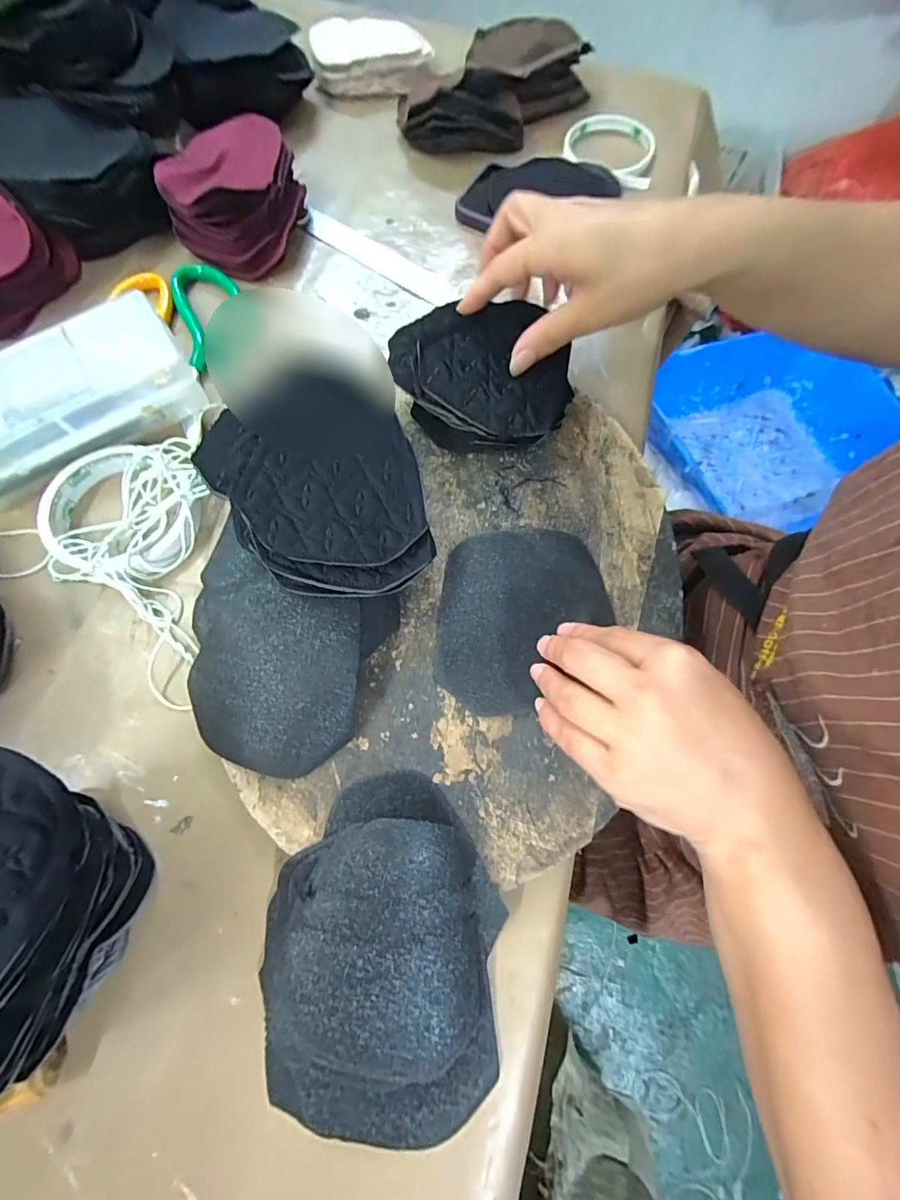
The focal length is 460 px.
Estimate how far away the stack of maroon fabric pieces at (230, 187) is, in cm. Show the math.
Endpoints: (200, 133), (267, 276)
True size ≈ 12.8 cm
Size in pixels = √((267 - 200)² + (276 - 133)²) = 158 px
Distance = focal length · true size / size in pixels = 460 · 12.8 / 158 = 37.3 cm
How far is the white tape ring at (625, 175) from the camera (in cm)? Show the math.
Endpoints: (562, 152), (656, 152)
True size ≈ 9.3 cm
Size in pixels = 656 - 562 = 94 px
Distance = focal length · true size / size in pixels = 460 · 9.3 / 94 = 45.5 cm
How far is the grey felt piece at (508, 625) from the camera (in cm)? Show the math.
Endpoints: (521, 529), (521, 715)
True size ≈ 11.4 cm
Size in pixels = 715 - 529 = 186 px
Distance = focal length · true size / size in pixels = 460 · 11.4 / 186 = 28.2 cm
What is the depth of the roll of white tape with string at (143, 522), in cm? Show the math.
Endpoints: (37, 510), (201, 510)
True size ≈ 10.4 cm
Size in pixels = 201 - 37 = 164 px
Distance = focal length · true size / size in pixels = 460 · 10.4 / 164 = 29.2 cm
